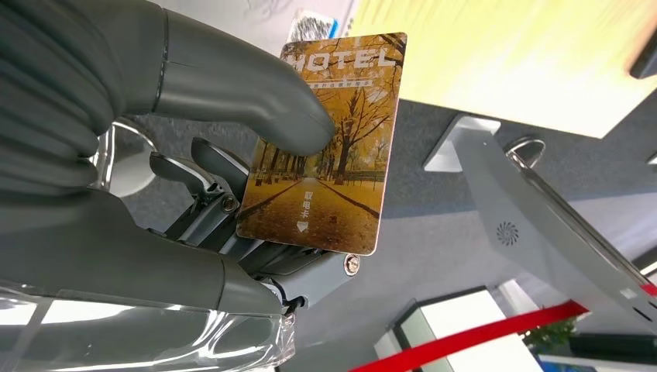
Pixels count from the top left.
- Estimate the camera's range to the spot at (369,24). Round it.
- 22cm
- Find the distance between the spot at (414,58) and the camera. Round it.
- 26cm
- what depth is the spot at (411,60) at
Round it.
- 26cm
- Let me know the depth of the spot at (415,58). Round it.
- 26cm
